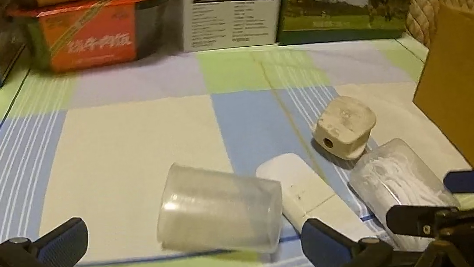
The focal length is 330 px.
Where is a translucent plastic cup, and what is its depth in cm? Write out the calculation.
Position in the image: (208, 208)
Edges: (161, 204), (281, 224)
Size in pixels = √((281 − 161)² + (224 − 204)²) = 122 px
Physical size ≈ 7.3 cm
Distance = focal length × physical size ÷ size in pixels = 330 × 7.3 ÷ 122 = 19.7 cm
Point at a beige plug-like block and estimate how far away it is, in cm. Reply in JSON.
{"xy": [343, 129], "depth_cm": 23.8}
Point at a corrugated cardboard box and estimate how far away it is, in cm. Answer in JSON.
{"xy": [457, 89], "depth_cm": 25.4}
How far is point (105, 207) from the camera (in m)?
0.223
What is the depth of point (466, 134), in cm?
25.0
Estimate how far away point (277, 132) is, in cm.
28.7
